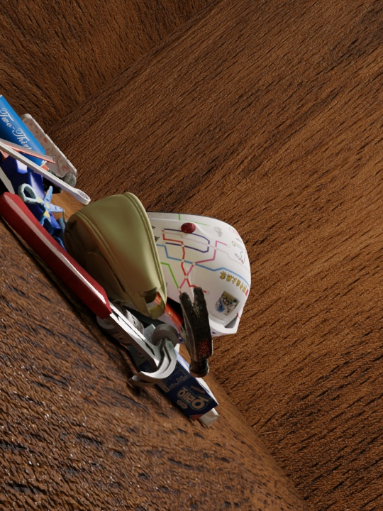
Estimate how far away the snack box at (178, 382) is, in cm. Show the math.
Edge pixels: (129, 346), (209, 426)
Physical size: about 18.2 cm
Apparent size = sqrt((209 - 129)^2 + (426 - 346)^2) = 113 px
Focal length: about 650 px
Depth = focal length * physical size / apparent size = 650 * 18.2 / 113 = 104.7 cm
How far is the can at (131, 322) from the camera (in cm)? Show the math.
Edge pixels: (96, 316), (131, 344)
Physical size: about 6.6 cm
Apparent size = sqrt((131 - 96)^2 + (344 - 316)^2) = 45 px
Depth = focal length * physical size / apparent size = 650 * 6.6 / 45 = 95.3 cm
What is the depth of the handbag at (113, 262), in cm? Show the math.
Edge pixels: (121, 193), (152, 319)
Physical size: about 19.2 cm
Apparent size = sqrt((152 - 121)^2 + (319 - 193)^2) = 130 px
Depth = focal length * physical size / apparent size = 650 * 19.2 / 130 = 96.0 cm
